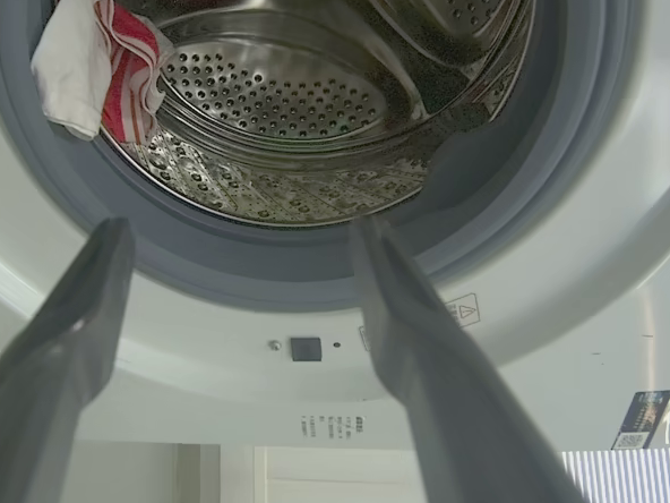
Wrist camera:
Which of the two, point column 208, row 107 or point column 523, row 247, is further from the camera?
Answer:
Point column 208, row 107.
Looking at this photo, is point column 367, row 415 farther from the camera than point column 540, row 99? Return a boolean.
Answer:
True
How much distance lies between point column 367, row 415 and point column 523, row 247, point to point?
Answer:
164 millimeters.
What's the distance to point column 257, row 418 from the camera position?
Answer:
426 millimeters.
How far is point column 664, row 173 from where the picture was taken?
Answer:
324 millimeters.
please estimate depth for point column 18, row 108
Answer:
298 millimeters.
